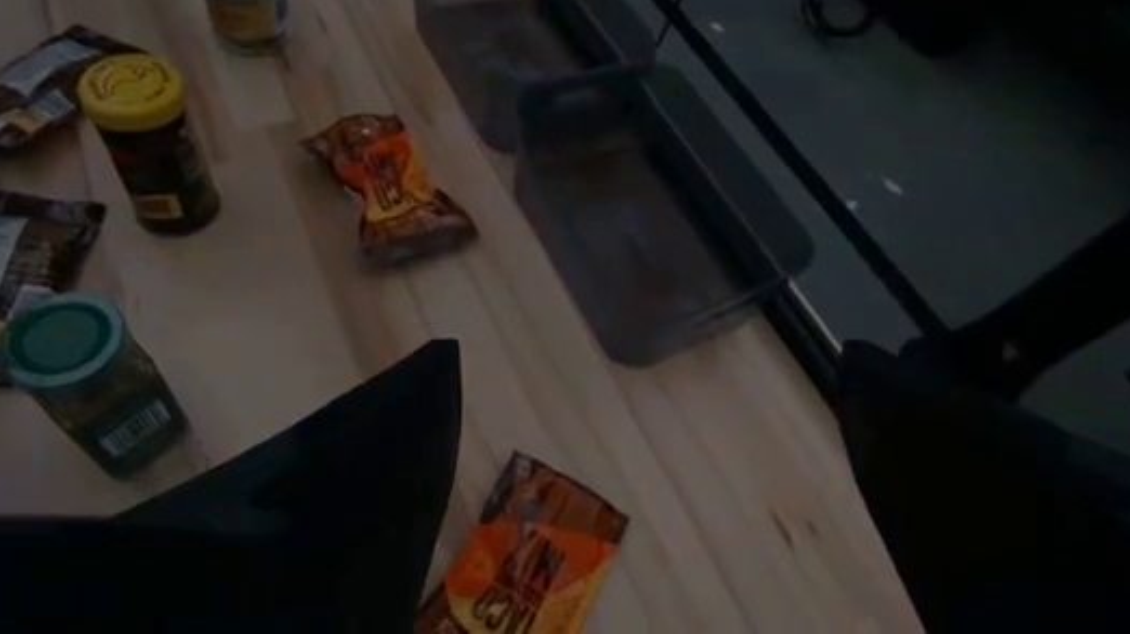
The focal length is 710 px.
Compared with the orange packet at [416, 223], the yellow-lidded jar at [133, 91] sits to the left in the photo.
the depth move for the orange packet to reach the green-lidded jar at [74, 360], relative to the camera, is closer
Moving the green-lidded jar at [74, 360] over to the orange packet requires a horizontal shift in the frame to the right.
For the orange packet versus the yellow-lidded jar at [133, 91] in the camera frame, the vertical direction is down.
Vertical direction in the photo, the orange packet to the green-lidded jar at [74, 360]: down.
